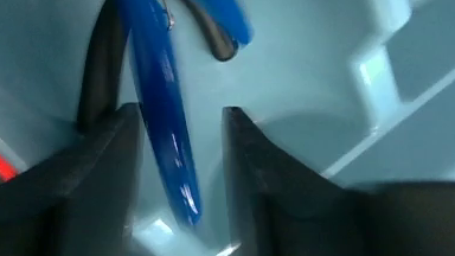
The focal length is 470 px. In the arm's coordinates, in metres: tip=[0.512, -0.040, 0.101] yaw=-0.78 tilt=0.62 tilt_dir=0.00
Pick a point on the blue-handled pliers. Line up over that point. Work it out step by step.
Blue-handled pliers: pixel (138, 1)
Going straight down, the gripper lands at: (183, 114)
Error right in the picture ~ -0.010 m
Error up in the picture ~ 0.035 m
Picture right, in the arm's axes = (cos(yaw), sin(yaw)) = (cos(-0.78), sin(-0.78)) = (0.711, -0.703)
Picture up, in the arm's axes = (-sin(yaw), cos(yaw)) = (0.703, 0.711)
Move = error right * picture right + error up * picture up = -0.010 * (0.711, -0.703) + 0.035 * (0.703, 0.711) = (0.017, 0.032) m
Goal = tip + move = (0.512, -0.040) + (0.017, 0.032) = (0.529, -0.008) m
Distance to move = sqrt(0.017**2 + 0.032**2) = 0.036 m
Lined up before moving (within 0.02 m)? 0.036 >= 0.02, so no
